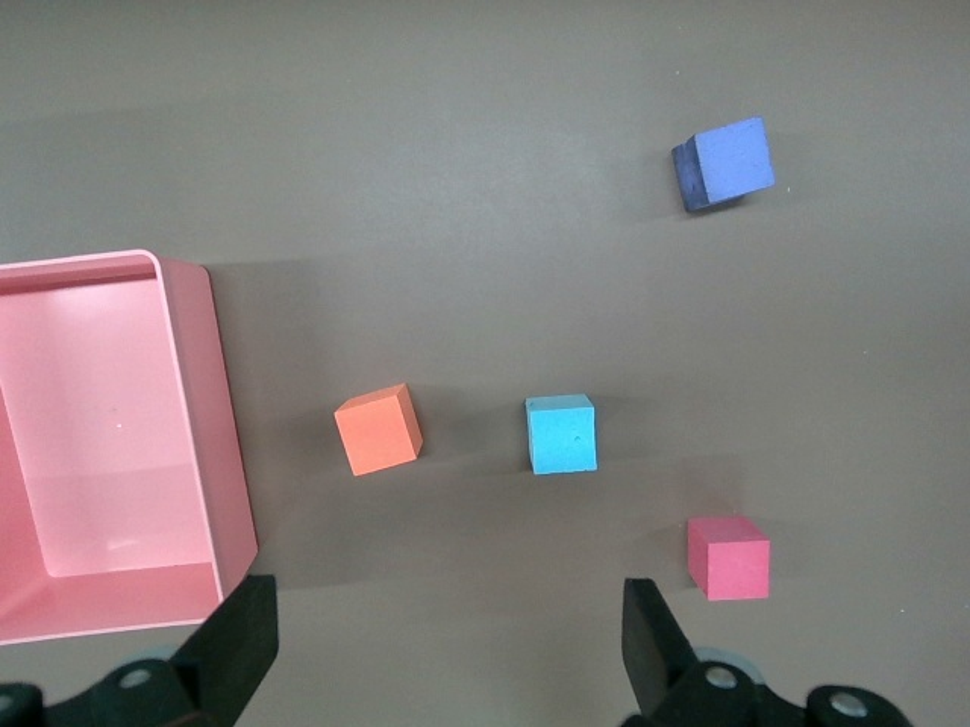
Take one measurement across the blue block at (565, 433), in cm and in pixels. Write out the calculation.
Physical size ≈ 5.8 cm
Edge pixels: (529, 436), (594, 431)
Size in pixels = √((594 − 529)² + (436 − 431)²) = 65 px
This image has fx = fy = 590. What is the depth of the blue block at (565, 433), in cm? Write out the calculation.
Distance from the camera = focal length × physical size / size in pixels = 590 × 5.8 / 65 = 52.6 cm
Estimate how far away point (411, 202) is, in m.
0.553
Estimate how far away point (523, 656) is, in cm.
62.9
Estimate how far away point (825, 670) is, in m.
0.633
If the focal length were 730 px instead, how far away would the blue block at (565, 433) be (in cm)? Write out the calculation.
Distance from the camera = focal length × physical size / size in pixels = 730 × 5.8 / 65 = 65.1 cm
